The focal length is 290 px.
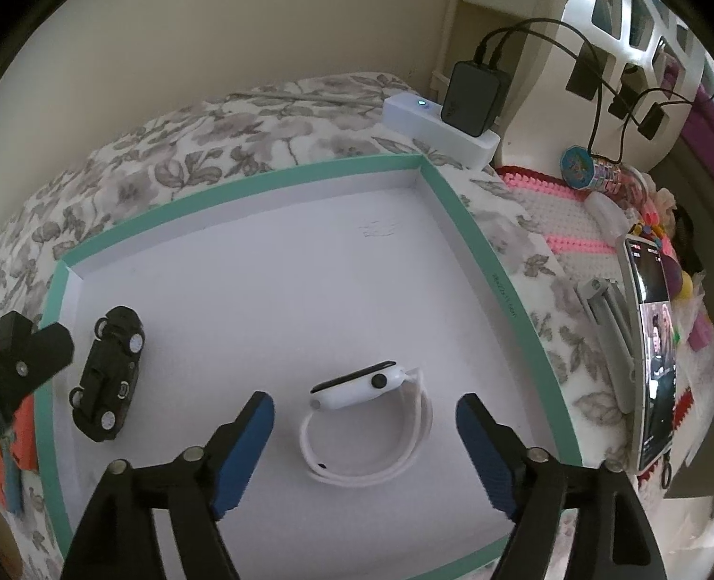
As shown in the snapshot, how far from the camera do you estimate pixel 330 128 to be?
0.250 metres

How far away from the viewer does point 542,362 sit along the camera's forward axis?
118 millimetres

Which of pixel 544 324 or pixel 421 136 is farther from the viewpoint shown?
pixel 421 136

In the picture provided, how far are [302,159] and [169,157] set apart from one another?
150 millimetres

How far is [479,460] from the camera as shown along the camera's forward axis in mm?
77

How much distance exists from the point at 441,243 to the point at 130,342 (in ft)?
0.620

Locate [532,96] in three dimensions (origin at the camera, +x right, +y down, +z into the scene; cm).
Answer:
(15.6, -18.2, 18.5)

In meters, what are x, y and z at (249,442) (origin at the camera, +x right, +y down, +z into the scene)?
(-0.035, 0.048, 0.079)

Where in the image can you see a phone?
(655, 348)

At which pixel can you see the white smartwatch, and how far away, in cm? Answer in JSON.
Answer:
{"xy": [357, 386], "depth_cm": 9.9}

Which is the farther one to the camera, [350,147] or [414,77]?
[414,77]

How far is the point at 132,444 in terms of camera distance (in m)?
0.105

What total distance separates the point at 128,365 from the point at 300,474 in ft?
0.324

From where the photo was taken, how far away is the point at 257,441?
0.278ft

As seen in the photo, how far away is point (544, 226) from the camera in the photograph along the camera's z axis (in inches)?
8.71

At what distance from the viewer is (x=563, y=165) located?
0.258 metres

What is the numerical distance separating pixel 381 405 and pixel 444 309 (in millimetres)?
64

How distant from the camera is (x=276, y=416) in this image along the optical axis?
123 mm

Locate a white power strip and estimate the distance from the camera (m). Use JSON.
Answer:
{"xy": [433, 126], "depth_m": 0.229}

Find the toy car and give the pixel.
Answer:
(110,376)

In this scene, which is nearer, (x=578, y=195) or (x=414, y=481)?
(x=414, y=481)
